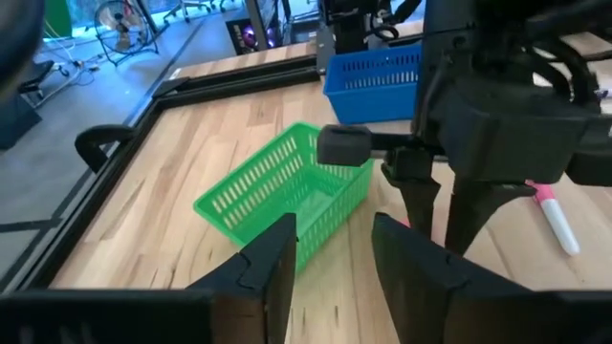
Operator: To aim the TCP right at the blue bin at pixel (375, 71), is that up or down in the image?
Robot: Up
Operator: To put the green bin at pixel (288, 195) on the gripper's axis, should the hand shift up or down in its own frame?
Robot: Down
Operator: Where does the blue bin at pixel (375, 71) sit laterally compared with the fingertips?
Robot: 8.9 centimeters right
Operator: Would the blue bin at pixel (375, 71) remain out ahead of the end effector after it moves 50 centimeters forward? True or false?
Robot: False
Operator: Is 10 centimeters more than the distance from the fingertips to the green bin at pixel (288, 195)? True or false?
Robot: False
